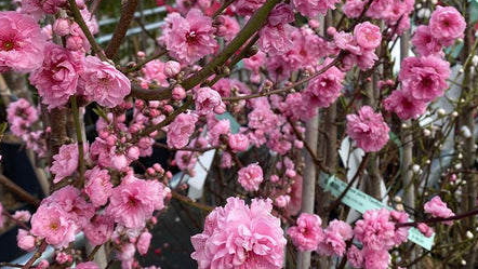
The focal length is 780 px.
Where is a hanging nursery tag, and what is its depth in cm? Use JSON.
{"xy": [367, 204], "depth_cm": 70.5}
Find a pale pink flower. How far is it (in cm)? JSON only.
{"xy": [10, 42], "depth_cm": 46.2}
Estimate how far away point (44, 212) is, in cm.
53.0
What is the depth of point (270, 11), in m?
0.486
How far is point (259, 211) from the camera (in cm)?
47.0
